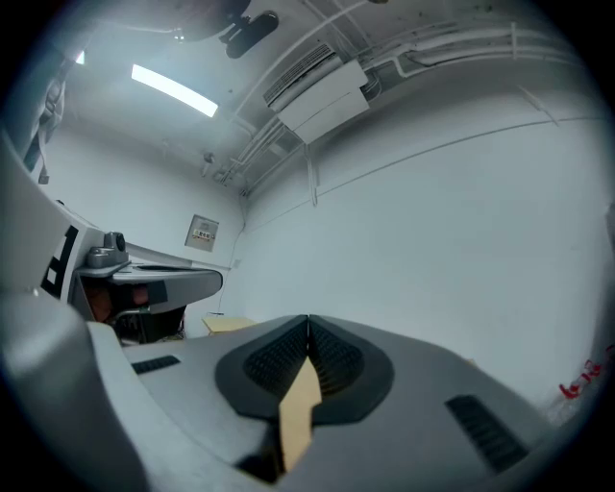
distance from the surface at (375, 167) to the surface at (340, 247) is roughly 2 feet
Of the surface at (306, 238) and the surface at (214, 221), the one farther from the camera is the surface at (214, 221).
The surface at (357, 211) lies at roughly 3 feet from the camera.
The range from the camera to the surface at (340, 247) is 3 feet.
